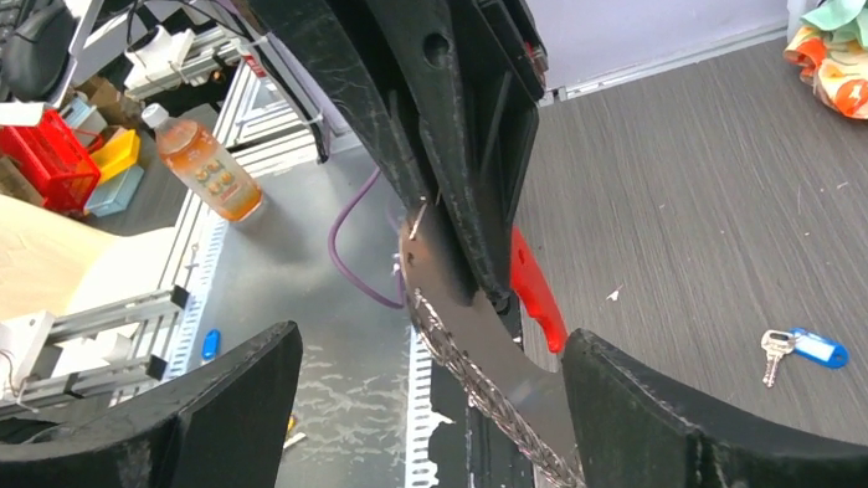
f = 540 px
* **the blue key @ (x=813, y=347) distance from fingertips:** 44.4 cm.
